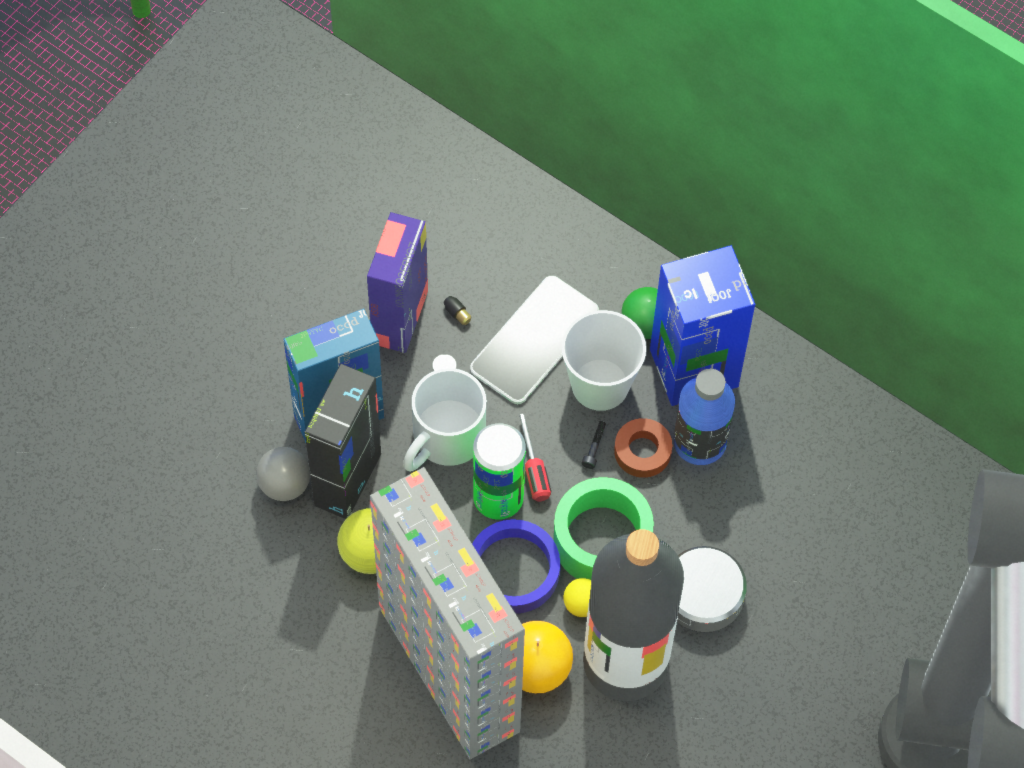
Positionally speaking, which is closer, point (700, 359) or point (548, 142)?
point (700, 359)

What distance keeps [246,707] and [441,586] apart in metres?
0.357

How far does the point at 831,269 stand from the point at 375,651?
76.3 centimetres

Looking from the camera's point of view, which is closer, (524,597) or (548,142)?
(524,597)

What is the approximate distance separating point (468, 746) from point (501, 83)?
970mm

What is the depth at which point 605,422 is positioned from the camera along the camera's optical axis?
114.00 inches

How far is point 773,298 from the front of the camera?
3324 millimetres

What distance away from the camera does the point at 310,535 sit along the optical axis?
9.334 ft

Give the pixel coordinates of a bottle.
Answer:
[704,418]

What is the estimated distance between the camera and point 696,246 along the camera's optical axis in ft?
10.983

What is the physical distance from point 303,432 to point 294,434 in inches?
0.92

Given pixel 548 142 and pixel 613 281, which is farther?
pixel 548 142

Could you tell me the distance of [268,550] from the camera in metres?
2.837

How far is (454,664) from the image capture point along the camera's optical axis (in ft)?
8.402

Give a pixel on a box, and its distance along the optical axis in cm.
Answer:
(343,441), 269.2 cm

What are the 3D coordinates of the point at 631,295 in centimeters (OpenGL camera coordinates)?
(12.9, 9.5, -292.2)

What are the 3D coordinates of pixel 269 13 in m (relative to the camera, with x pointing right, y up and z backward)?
(-0.280, 0.428, -3.129)

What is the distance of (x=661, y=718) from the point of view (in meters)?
2.762

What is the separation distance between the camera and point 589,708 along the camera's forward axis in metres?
2.766
